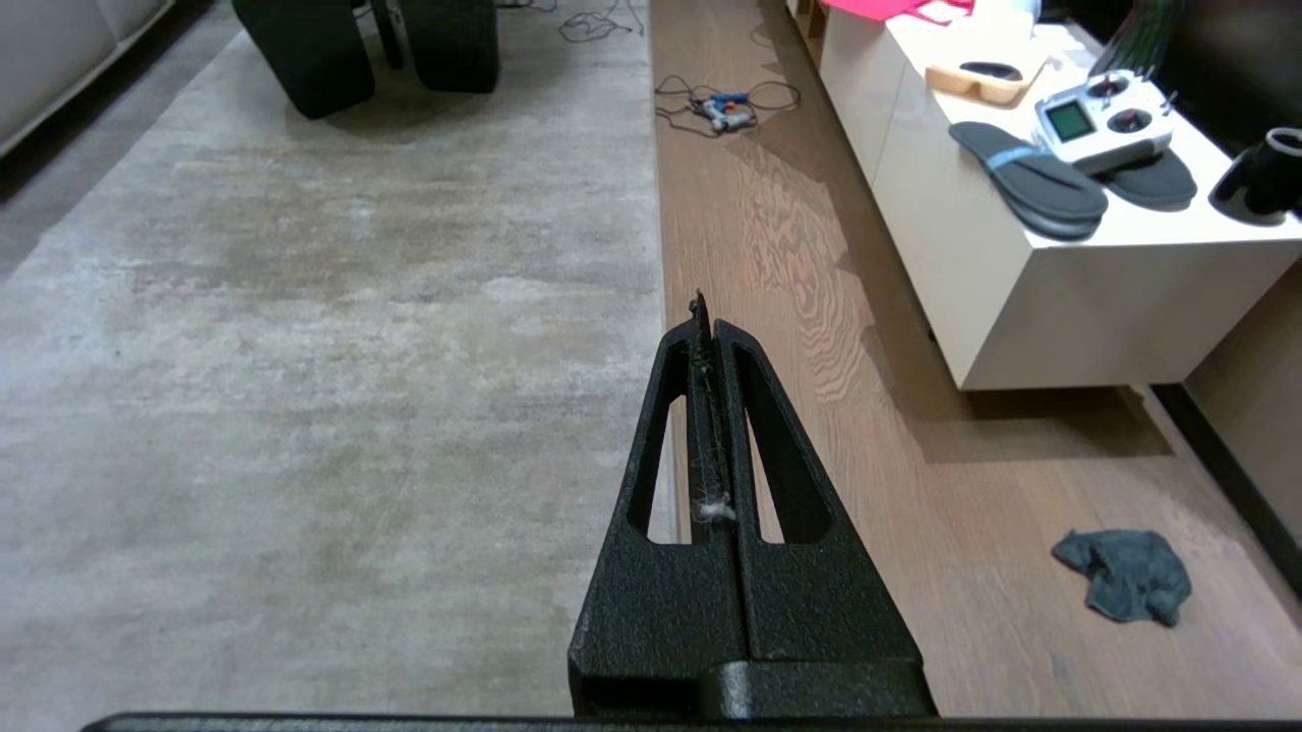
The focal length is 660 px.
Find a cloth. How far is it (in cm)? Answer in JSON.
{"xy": [1124, 573], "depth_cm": 92.3}
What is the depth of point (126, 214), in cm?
155.7
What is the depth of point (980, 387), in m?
1.061
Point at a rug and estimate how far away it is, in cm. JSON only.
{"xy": [305, 337], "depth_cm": 129.0}
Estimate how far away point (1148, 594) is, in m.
0.920
